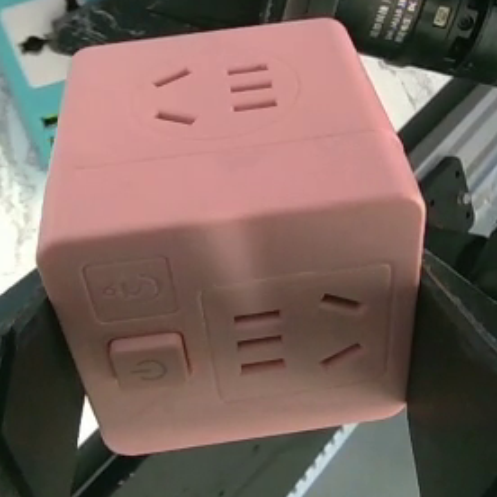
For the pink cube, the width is 5.8 centimetres.
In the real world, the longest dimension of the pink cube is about 8.1 centimetres.
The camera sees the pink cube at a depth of 10.4 centimetres.
